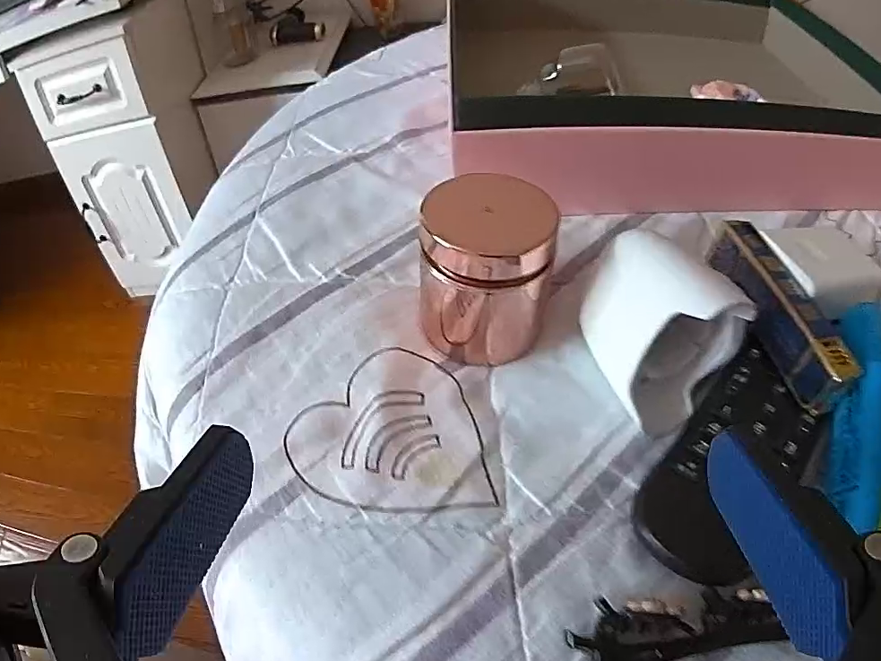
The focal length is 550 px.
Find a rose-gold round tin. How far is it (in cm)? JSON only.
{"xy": [486, 229], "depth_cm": 17.0}
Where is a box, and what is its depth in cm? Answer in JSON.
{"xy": [839, 135], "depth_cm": 22.2}
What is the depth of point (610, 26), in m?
0.406
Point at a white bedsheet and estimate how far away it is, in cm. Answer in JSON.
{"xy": [396, 601], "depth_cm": 13.2}
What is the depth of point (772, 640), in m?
0.110
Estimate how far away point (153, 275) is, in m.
1.139
